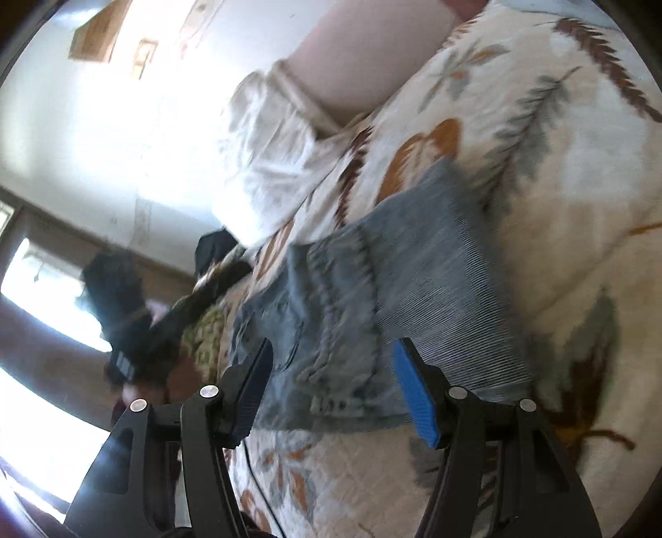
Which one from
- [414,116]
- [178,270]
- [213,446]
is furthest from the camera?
[178,270]

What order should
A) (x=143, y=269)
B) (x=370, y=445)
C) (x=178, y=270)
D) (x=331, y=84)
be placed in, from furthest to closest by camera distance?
(x=178, y=270) → (x=143, y=269) → (x=331, y=84) → (x=370, y=445)

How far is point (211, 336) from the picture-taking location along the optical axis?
0.637m

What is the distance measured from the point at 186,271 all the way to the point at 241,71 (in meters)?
1.122

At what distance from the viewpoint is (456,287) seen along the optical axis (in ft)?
0.462

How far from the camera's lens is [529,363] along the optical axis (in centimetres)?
9.3

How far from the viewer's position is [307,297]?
290mm

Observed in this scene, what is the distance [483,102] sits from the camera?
17.4 cm

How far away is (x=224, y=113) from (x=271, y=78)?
142 millimetres

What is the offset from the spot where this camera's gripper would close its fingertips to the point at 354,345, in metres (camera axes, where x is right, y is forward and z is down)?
(0.021, 0.081, 0.022)

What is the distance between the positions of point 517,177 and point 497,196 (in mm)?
23

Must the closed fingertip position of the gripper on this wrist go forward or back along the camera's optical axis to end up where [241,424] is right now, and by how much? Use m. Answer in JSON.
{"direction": "back", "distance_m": 0.062}

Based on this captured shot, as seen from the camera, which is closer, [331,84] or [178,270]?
[331,84]

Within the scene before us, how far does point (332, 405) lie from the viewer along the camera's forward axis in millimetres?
191

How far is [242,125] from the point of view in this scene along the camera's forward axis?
468 millimetres

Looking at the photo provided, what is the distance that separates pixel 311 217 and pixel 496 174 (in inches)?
12.31

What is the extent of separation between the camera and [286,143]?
1.376ft

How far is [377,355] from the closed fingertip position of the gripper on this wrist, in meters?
0.070

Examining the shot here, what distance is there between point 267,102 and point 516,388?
22.38 inches

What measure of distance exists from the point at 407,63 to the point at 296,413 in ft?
1.787

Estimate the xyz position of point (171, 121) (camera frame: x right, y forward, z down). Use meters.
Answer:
(-0.572, 0.662, -0.557)

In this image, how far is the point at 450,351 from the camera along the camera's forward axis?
0.129 metres

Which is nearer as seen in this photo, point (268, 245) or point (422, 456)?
point (422, 456)

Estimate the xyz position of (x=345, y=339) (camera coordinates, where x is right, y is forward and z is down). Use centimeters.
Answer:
(1.4, 22.2, 5.7)

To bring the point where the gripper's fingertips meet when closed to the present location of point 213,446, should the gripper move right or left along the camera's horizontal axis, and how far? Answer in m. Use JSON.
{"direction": "left", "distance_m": 0.032}

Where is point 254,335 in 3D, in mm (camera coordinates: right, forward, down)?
(-105, 343, 85)

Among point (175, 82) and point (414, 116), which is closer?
point (414, 116)
